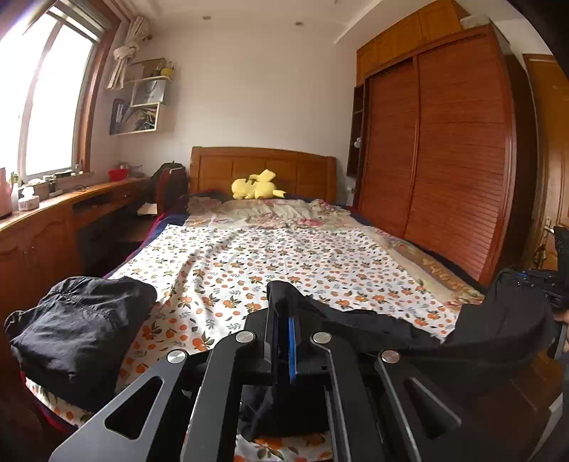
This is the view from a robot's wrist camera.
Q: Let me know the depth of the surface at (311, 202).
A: 197.4 cm from the camera.
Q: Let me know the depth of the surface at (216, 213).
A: 159.8 cm from the camera.
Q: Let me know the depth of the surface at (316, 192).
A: 218.8 cm from the camera.
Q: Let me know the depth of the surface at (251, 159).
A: 202.3 cm from the camera.
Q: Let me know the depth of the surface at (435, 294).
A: 65.3 cm from the camera.
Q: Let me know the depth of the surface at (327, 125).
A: 210.7 cm from the camera.
